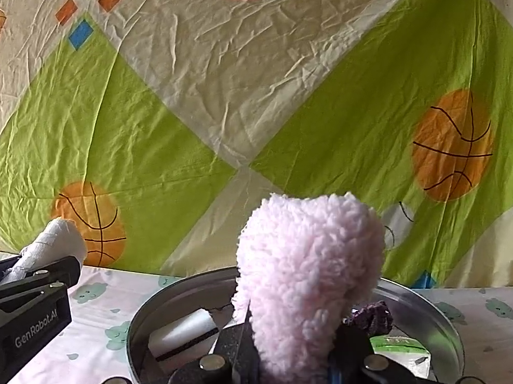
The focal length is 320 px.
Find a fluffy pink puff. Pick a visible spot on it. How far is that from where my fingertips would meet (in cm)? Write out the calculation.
Where the fingertips would meet: pixel (292, 306), depth ≈ 12.9 cm
Fluffy pink puff: pixel (310, 258), depth ≈ 9.3 cm
Forward = object depth − fingertip depth = 9.3 − 12.9 = -3.6 cm
Right of the fingertips ≈ 0.5 cm
Down from the fingertips ≈ -2.5 cm
Total distance = √(forward² + right² + down²) = √((-3.6)² + 0.5² + (-2.5)²) = 4.4 cm
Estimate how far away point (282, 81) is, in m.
0.375
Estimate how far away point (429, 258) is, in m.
0.448
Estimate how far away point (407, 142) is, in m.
0.412
